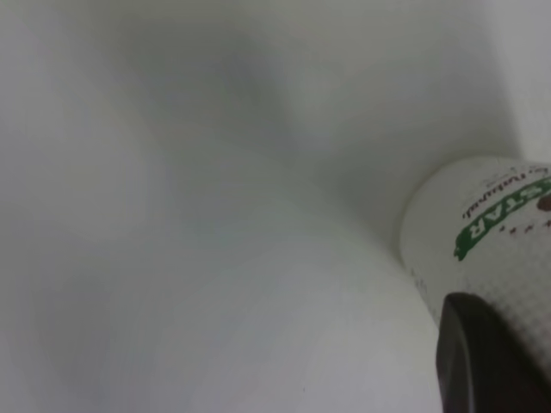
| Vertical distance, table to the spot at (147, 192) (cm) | 0.0 |
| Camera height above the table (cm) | 21.0 |
